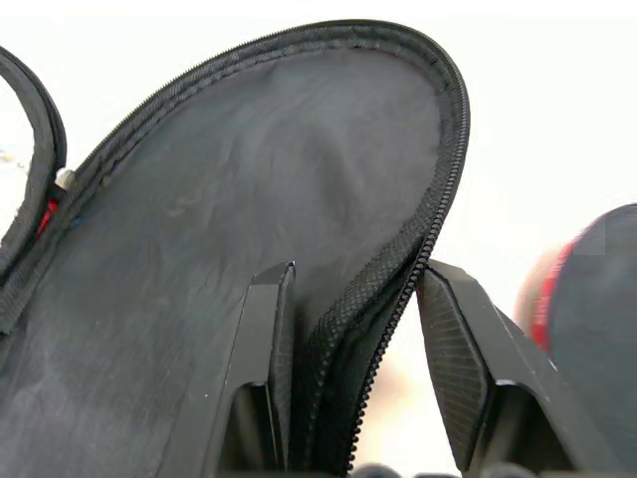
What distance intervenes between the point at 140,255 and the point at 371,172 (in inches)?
3.16

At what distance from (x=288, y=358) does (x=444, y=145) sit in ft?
0.24

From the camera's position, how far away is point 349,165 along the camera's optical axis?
0.12m

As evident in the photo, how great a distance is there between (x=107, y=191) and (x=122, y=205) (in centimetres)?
1.3

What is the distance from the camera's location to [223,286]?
11.6 cm

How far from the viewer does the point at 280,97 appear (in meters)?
0.16

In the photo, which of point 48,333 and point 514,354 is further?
point 48,333

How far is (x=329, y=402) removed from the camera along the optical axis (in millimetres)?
76

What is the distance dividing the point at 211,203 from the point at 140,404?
2.59 inches

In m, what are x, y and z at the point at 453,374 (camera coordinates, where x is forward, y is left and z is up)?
(0.069, -0.025, -0.024)

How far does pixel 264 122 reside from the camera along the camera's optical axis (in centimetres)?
15.0

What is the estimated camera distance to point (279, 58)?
0.567ft

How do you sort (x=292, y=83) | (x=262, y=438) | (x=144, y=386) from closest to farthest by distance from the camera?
(x=262, y=438)
(x=144, y=386)
(x=292, y=83)

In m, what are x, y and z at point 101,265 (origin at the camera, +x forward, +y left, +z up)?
(0.131, 0.071, -0.009)

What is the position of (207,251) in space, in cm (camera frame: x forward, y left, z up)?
(12.5, 3.4, -0.4)

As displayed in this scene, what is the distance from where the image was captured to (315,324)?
0.301ft

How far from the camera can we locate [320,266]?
10.9 centimetres

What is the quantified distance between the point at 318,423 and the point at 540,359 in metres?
0.04

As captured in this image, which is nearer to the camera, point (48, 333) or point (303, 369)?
point (303, 369)

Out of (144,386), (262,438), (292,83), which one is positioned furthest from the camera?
(292,83)

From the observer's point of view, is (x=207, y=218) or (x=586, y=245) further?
(x=586, y=245)

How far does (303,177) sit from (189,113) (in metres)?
0.08

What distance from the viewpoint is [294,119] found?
144 millimetres
